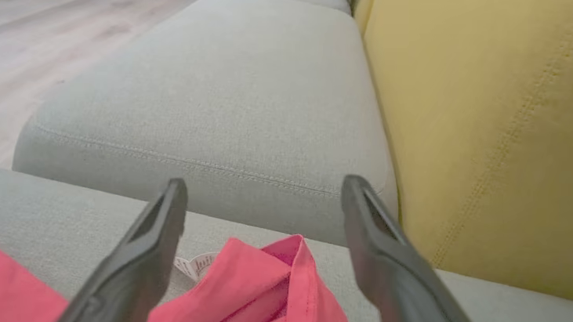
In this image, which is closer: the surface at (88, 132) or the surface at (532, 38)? The surface at (532, 38)
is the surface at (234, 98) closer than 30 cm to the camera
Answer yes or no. No
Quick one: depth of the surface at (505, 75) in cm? 40.4 cm
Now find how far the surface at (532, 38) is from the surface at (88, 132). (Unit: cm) 52.8 cm
